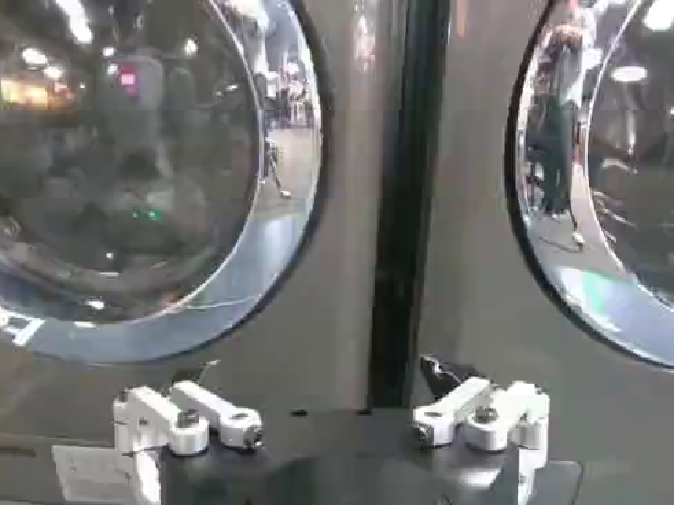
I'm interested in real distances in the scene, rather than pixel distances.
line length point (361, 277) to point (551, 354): 28.6 centimetres
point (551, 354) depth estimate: 64.1 centimetres
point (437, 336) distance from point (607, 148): 33.3 centimetres
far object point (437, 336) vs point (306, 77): Point (437, 336)
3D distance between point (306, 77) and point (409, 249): 25.6 centimetres
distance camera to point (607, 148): 61.5 centimetres
